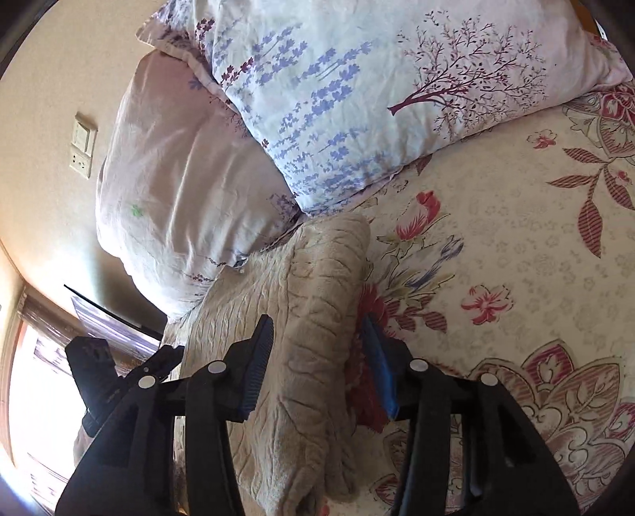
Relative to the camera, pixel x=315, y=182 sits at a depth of 23.2 centimeters.
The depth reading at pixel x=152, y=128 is 22.3 centimeters.
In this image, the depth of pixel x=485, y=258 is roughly 12.3 centimeters.
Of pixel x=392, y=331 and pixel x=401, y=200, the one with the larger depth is pixel x=401, y=200.
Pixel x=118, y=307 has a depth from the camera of 76.1 centimeters.
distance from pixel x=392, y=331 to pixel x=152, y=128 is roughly 34.1 centimeters
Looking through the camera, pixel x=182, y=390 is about 6.9 centimeters away.
